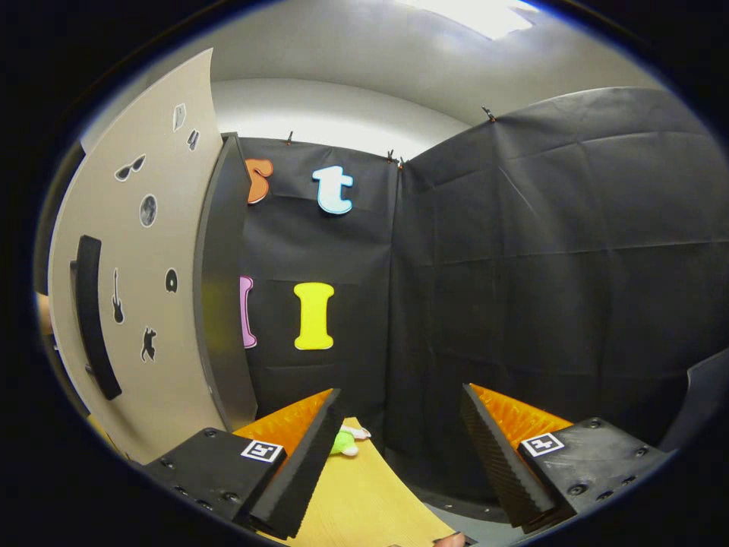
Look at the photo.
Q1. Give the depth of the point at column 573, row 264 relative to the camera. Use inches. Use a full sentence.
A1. The range from the camera to the point at column 573, row 264 is 17.4 in.

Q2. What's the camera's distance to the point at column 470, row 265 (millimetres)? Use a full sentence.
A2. The point at column 470, row 265 sits 766 mm from the camera.

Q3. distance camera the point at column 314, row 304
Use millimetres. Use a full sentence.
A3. In camera coordinates, the point at column 314, row 304 has a depth of 1037 mm.

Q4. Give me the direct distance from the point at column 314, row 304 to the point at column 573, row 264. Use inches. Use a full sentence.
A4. The direct distance between the point at column 314, row 304 and the point at column 573, row 264 works out to 37.9 in.

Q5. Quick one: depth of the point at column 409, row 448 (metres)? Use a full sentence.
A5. Looking through the camera, the point at column 409, row 448 is about 0.943 m away.

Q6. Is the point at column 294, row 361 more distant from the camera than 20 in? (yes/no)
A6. yes

